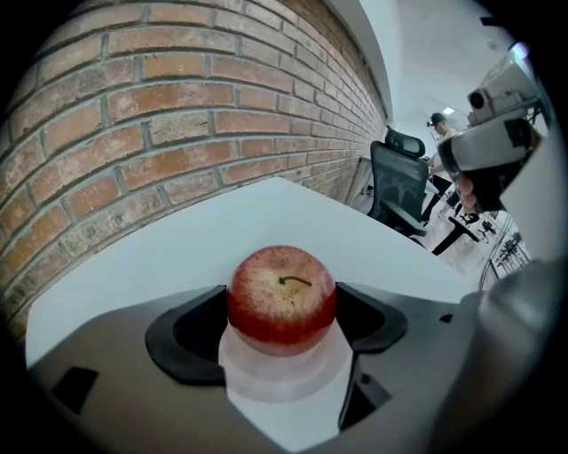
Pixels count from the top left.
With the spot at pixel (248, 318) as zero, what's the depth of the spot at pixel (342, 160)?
71.6 centimeters
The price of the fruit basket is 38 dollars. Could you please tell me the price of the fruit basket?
38 dollars
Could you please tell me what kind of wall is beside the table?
It is a brick wall with reddish-brown bricks.
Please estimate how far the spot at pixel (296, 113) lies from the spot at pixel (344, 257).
42.5 centimeters
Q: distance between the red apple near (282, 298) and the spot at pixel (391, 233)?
27.4 centimeters
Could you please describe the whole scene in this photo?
A gripper with black fingertips is holding a red apple above a white surface. A brick wall runs along the left side. In the background on the right are a black office chair, a person in a dark cap and some robotic equipment.
